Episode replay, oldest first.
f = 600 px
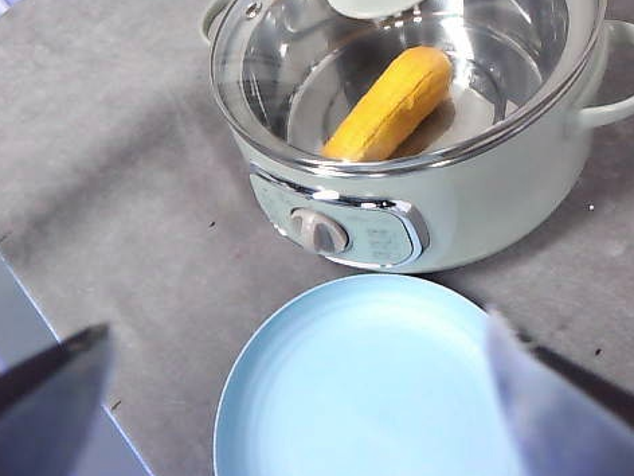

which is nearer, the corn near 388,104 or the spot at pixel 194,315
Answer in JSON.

{"value": "corn near 388,104"}

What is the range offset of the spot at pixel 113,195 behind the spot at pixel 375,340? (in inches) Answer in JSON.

{"value_in": 5.5}

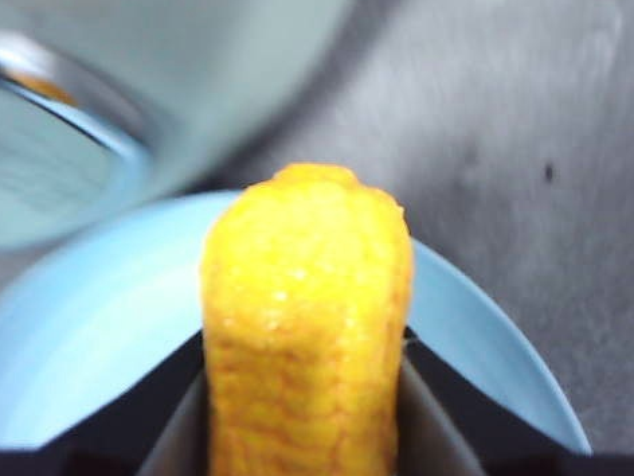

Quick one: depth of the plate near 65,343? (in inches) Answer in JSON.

{"value_in": 7.9}

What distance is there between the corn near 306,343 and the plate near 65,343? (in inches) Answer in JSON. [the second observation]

{"value_in": 5.5}

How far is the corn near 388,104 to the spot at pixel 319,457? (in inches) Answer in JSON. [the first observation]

{"value_in": 9.1}

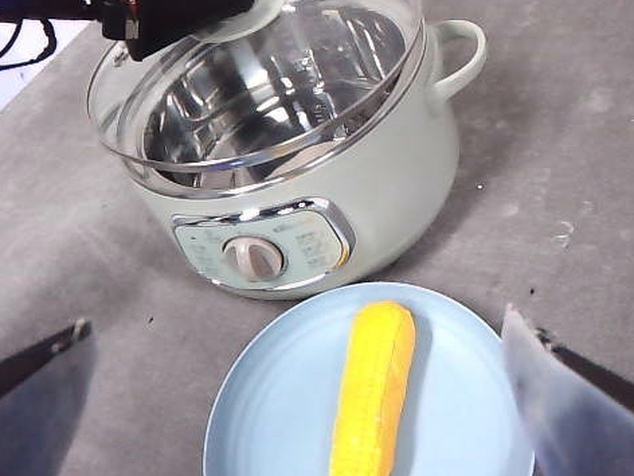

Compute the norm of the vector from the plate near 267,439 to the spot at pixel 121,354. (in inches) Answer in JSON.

{"value_in": 6.4}

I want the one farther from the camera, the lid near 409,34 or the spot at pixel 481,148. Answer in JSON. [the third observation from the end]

{"value": "lid near 409,34"}

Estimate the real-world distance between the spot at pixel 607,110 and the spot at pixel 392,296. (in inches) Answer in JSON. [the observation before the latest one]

{"value_in": 5.2}

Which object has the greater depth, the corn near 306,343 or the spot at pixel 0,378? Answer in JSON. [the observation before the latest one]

{"value": "spot at pixel 0,378"}

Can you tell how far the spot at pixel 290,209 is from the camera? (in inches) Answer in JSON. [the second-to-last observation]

{"value_in": 3.8}

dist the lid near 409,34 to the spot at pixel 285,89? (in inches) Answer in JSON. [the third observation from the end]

{"value_in": 4.2}

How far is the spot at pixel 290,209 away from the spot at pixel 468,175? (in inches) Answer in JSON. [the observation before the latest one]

{"value_in": 4.4}

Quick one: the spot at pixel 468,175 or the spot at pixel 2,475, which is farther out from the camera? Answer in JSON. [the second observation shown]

{"value": "spot at pixel 468,175"}

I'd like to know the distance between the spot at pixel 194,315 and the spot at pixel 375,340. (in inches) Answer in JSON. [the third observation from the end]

{"value_in": 5.7}

